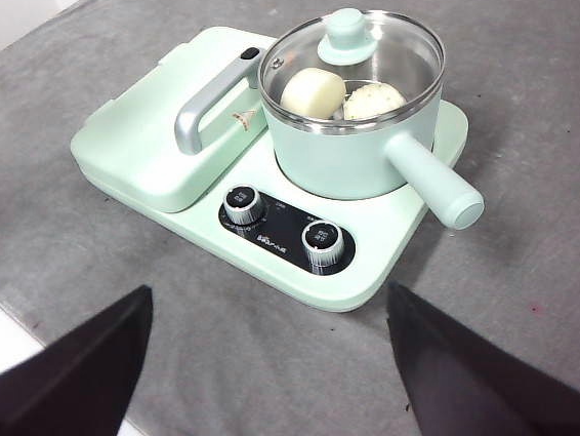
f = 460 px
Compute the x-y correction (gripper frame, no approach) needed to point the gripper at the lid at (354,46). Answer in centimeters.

7 cm right, 4 cm up

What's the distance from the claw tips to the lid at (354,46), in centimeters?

30 cm

